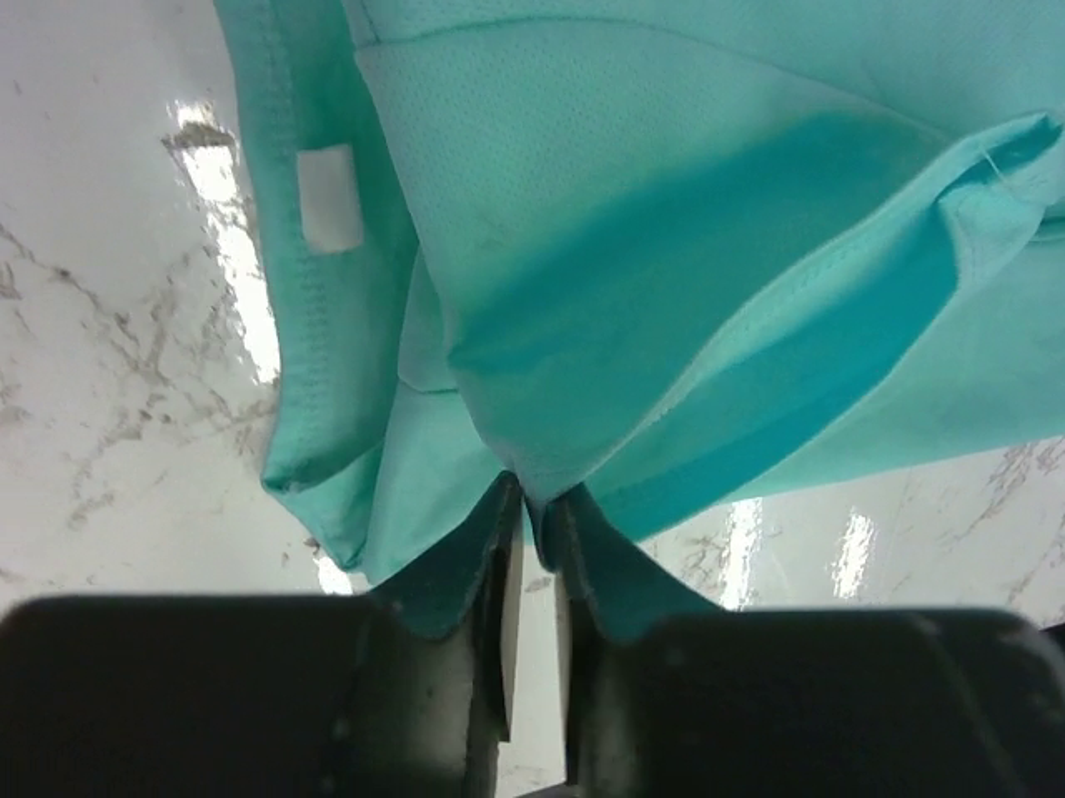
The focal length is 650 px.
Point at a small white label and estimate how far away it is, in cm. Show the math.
Pixel: (330, 208)
Endpoints: (321, 149), (336, 251)
Apparent size = √((336 - 321)² + (251 - 149)²) = 103 px
Actual size ≈ 2.4 cm
Depth = focal length · actual size / apparent size = 650 · 2.4 / 103 = 15.1 cm
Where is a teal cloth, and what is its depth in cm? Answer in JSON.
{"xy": [696, 253], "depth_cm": 17.2}
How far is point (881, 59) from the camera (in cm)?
17.9
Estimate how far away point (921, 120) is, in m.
0.189
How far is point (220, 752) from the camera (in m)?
0.029
